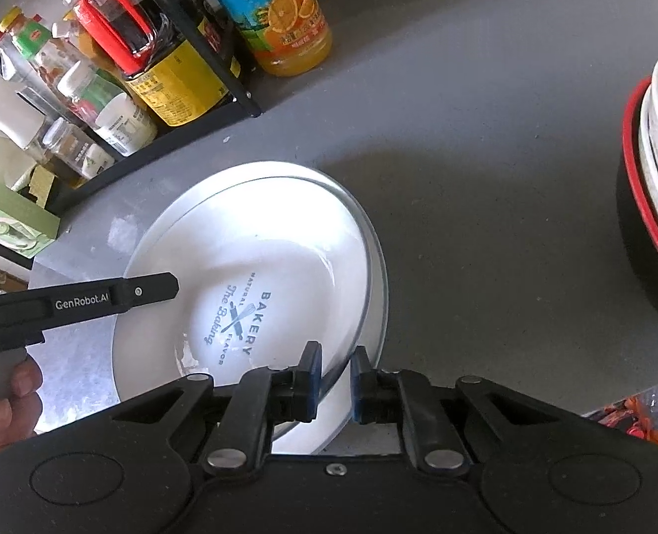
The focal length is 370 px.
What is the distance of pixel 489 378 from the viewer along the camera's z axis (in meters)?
0.18

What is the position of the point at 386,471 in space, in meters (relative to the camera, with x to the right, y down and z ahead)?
(0.009, 0.034, 0.054)

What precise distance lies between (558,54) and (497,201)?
0.17m

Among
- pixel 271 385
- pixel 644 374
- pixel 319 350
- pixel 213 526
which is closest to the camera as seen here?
pixel 213 526

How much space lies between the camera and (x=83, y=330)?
0.32 m

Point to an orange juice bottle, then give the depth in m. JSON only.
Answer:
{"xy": [277, 10], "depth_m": 0.257}

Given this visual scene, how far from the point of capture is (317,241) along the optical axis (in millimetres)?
186

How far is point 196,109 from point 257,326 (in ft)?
0.77

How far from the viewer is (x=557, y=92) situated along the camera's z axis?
0.23 meters

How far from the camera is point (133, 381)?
179 millimetres

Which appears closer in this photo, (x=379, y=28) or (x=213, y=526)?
(x=213, y=526)

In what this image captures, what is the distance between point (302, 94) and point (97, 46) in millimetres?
225

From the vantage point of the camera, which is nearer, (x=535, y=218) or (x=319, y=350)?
(x=319, y=350)

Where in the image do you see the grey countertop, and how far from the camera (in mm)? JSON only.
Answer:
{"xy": [500, 144], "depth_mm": 229}

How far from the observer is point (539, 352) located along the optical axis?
0.18m

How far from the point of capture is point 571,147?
208mm

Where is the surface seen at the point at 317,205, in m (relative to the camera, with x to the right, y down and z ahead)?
(-0.006, -0.030, 0.179)

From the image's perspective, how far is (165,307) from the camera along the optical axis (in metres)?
0.21

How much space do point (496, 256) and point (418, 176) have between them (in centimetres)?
7.8
